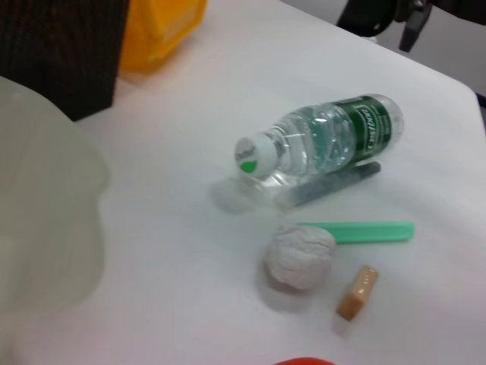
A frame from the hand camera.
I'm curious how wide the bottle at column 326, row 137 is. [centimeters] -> 5.6 cm
